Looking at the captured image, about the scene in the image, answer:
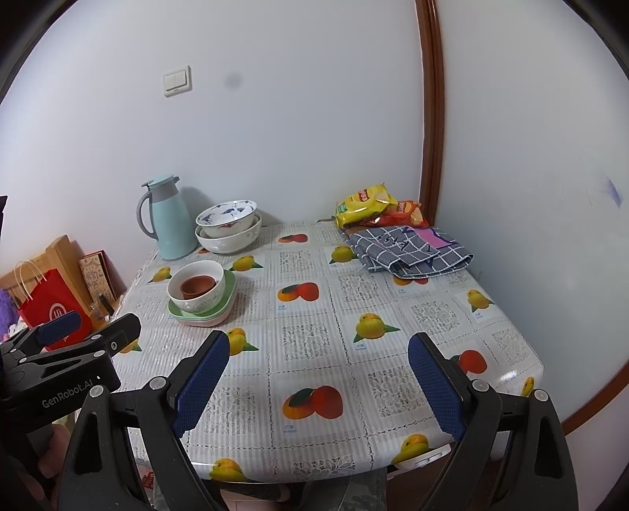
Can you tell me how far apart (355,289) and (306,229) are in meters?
0.307

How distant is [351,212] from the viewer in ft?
2.182

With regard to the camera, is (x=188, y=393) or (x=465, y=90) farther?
(x=465, y=90)

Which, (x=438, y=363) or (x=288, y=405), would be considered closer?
(x=438, y=363)

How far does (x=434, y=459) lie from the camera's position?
224mm

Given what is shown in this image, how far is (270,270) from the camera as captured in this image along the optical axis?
55.7cm

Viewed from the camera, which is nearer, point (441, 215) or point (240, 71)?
point (240, 71)

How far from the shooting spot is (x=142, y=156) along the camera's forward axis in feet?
1.821

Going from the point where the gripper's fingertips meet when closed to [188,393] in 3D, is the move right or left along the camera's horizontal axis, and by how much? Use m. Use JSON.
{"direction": "left", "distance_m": 0.050}

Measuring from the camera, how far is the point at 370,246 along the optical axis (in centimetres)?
52.9

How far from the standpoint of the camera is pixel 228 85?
20.16 inches

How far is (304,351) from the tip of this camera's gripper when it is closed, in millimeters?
263

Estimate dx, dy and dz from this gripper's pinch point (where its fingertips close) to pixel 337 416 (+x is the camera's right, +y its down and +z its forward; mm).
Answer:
(23, 161, 152)

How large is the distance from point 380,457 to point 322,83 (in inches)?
33.65

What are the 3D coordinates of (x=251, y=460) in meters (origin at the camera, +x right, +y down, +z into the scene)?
(-0.086, 0.241, 0.225)

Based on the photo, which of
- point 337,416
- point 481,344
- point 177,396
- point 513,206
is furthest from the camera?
point 513,206

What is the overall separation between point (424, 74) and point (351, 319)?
80.9 centimetres

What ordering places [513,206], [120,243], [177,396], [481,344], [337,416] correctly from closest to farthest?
[177,396] < [337,416] < [481,344] < [513,206] < [120,243]

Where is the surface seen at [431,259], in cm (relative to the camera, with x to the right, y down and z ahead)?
(26.2, -2.0, 52.7)

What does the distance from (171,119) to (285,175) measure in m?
0.416

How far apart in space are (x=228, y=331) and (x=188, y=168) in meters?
0.529

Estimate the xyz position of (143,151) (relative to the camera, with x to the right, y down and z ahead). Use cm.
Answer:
(-55.6, -36.9, 54.7)

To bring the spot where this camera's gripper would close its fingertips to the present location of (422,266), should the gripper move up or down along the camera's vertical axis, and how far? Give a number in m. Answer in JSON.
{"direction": "up", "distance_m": 0.041}

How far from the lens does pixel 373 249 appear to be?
51.8cm

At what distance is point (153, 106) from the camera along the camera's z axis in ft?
1.565

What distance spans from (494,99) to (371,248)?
530mm

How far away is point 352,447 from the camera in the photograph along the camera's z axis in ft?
0.793
